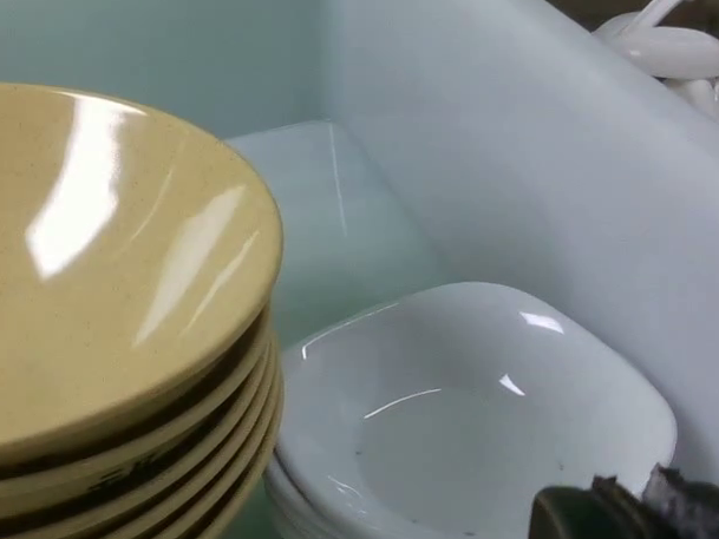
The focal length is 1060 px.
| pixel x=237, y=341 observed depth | 11.9 inches |
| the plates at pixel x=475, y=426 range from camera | 15.7 inches |
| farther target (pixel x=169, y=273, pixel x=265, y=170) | Pixel x=265, y=170 |
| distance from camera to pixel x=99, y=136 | 15.2 inches |
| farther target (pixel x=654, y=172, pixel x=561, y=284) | Pixel x=561, y=284 |
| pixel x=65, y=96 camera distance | 15.4 inches |
